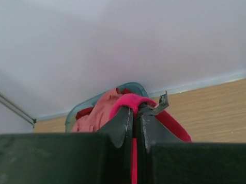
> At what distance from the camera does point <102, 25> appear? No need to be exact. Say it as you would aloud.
twenty-six inches
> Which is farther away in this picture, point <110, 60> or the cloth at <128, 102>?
point <110, 60>
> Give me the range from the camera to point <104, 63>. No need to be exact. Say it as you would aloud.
thirty-one inches
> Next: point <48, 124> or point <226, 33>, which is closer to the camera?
point <226, 33>
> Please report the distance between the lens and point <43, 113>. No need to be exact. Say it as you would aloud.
forty-three inches
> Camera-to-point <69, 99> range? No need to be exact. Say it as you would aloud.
thirty-nine inches
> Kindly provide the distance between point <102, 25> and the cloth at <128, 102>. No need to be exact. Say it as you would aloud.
twenty-three inches
